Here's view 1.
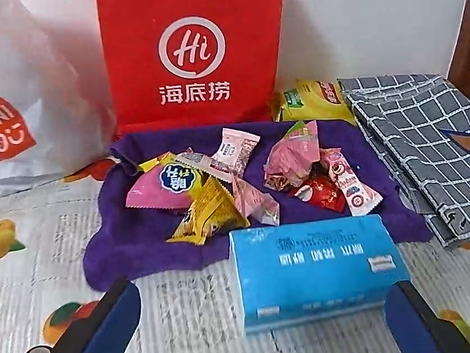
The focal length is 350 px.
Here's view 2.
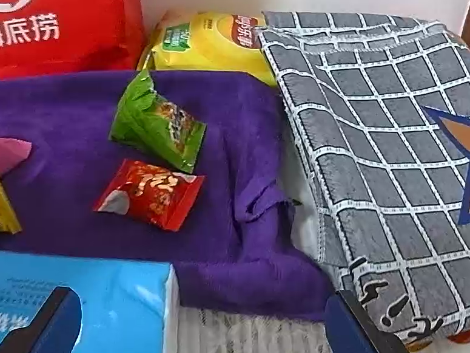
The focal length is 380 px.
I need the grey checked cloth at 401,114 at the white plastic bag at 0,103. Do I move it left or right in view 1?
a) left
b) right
a
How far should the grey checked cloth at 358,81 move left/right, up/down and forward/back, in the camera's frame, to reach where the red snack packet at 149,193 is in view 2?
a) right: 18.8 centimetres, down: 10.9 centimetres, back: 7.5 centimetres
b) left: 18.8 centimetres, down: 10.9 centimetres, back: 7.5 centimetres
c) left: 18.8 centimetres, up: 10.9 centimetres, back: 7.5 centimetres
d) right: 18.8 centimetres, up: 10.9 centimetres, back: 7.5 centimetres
b
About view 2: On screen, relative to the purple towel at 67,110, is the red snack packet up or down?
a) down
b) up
a
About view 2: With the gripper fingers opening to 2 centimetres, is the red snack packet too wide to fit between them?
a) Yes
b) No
a
